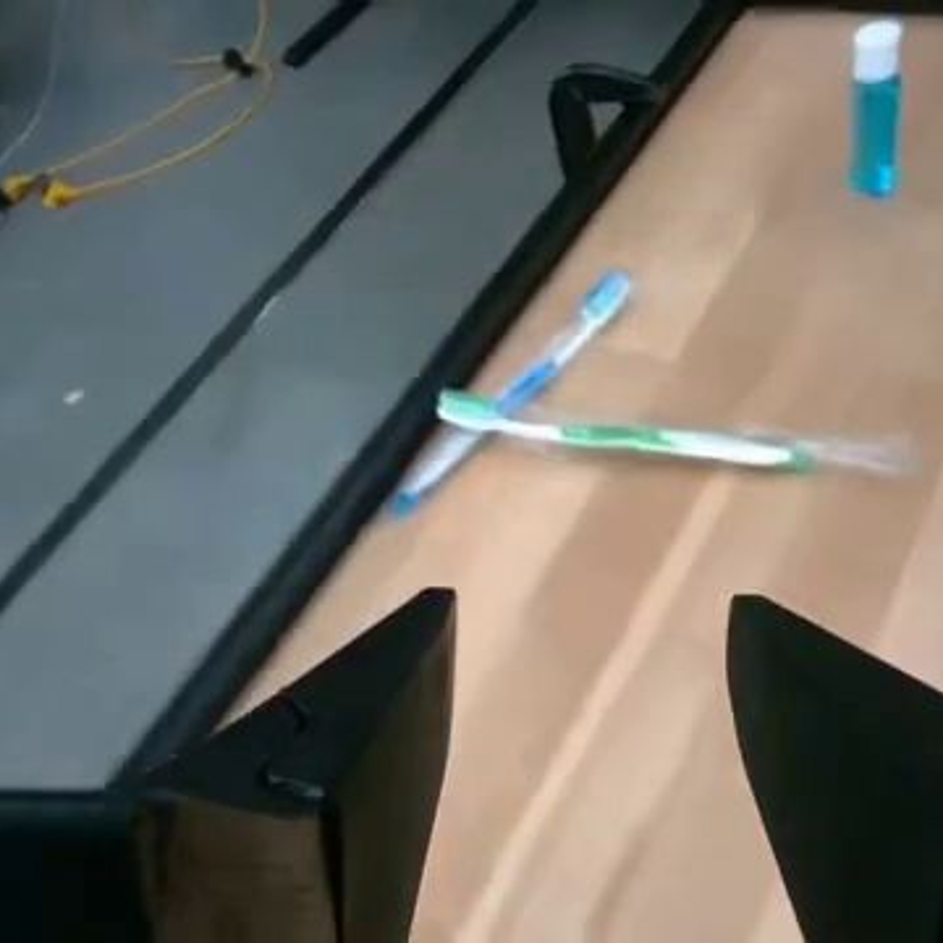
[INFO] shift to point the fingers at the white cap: 6.8 in to the right, 4.7 in up
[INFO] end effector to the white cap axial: 14.9 in
